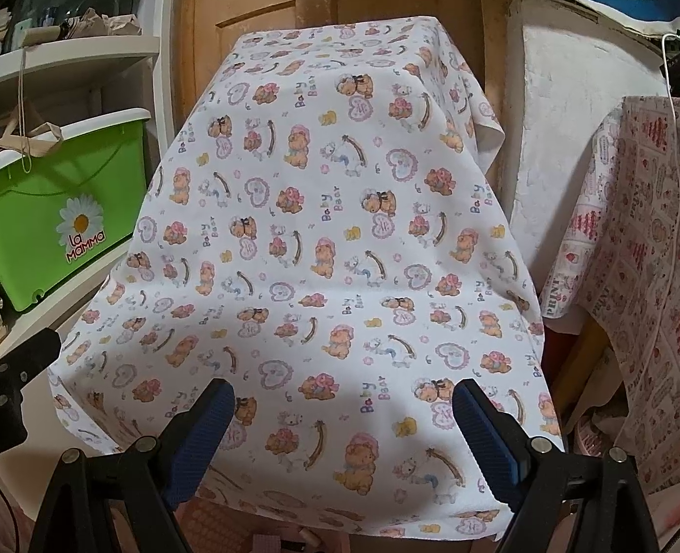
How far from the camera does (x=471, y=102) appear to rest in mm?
397

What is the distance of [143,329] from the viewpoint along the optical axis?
311mm

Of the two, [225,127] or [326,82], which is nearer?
[326,82]

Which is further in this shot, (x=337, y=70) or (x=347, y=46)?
(x=347, y=46)

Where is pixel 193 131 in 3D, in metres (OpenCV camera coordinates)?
(-0.188, -0.190, 0.323)

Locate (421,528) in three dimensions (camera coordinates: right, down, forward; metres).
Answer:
(0.066, 0.205, 0.175)

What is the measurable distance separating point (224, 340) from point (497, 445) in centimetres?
28.4

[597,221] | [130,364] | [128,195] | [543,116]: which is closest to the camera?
[130,364]

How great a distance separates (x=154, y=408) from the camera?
213 millimetres

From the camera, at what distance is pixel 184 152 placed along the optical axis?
330 mm

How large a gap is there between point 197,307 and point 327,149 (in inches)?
9.68

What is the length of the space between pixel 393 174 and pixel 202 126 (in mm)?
244

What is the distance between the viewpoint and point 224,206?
35.5 centimetres

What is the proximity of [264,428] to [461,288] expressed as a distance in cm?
28.0

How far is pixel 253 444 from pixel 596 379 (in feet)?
1.936

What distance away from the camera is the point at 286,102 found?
28.7 centimetres

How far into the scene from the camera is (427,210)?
1.057 feet

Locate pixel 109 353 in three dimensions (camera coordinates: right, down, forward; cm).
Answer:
(-27.3, 8.5, 27.1)

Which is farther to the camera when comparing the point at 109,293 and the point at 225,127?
the point at 109,293

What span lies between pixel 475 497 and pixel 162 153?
763 millimetres

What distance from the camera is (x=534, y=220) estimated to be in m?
0.415

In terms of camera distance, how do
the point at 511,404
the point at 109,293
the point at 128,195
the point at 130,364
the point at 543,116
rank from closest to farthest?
the point at 511,404 < the point at 130,364 < the point at 543,116 < the point at 109,293 < the point at 128,195

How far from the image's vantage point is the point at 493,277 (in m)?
0.337
